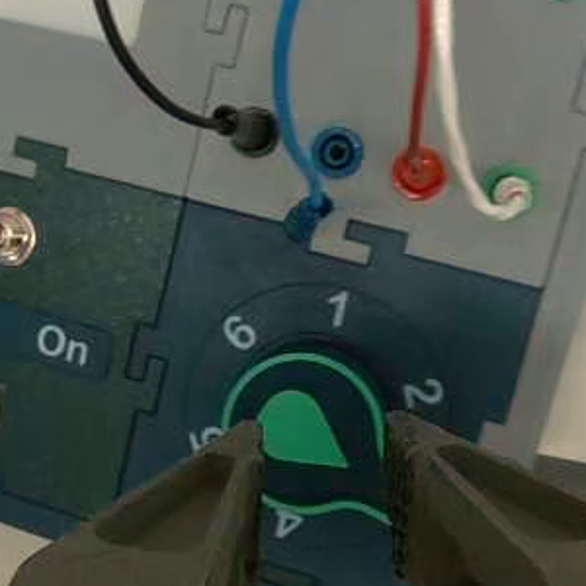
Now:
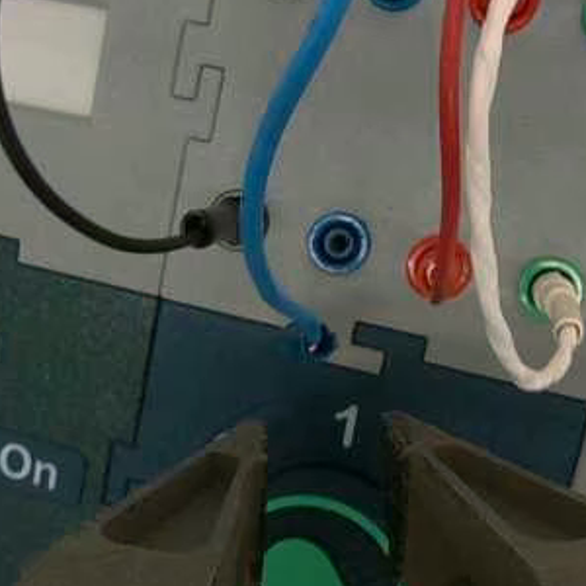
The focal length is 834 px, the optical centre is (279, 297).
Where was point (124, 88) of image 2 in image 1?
[164, 23]
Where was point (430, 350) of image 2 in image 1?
[410, 244]
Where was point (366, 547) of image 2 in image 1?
[351, 396]
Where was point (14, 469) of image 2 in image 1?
[50, 347]
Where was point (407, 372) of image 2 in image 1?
[390, 263]
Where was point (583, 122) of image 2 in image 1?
[537, 57]
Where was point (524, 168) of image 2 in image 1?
[490, 94]
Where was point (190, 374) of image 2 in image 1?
[207, 263]
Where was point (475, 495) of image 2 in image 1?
on the gripper
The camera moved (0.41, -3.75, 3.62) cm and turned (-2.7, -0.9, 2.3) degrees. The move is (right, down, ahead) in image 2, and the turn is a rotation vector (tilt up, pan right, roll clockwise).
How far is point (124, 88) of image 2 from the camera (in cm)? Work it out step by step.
Same point in image 1: (164, 23)
Lens distortion: small
Without the rotation = (164, 23) rotated by (2.7, 0.9, -2.3) degrees = (164, -16)
Disparity in y = -16 − 88 = -104 px
Pixels from centre = -16 − 297 = -313 px
Depth = (focal length × move down − pixels from centre × move ahead) ÷ disparity = (834 × (-3.75) − (-313) × 3.62) ÷ (-104) = (-3127.5 − (-1133.06)) ÷ (-104) = -1994.44 ÷ (-104) = 19.2 cm
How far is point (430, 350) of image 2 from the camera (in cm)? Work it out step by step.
Same point in image 1: (410, 244)
Lens distortion: small
Without the rotation = (410, 244) rotated by (2.7, 0.9, -2.3) degrees = (421, 199)
Disparity in y = 199 − 350 = -151 px
Pixels from centre = 199 − 297 = -98 px
Depth = (focal length × move down − pixels from centre × move ahead) ÷ disparity = (834 × (-3.75) − (-98) × 3.62) ÷ (-151) = (-3127.5 − (-354.76)) ÷ (-151) = -2772.74 ÷ (-151) = 18.4 cm
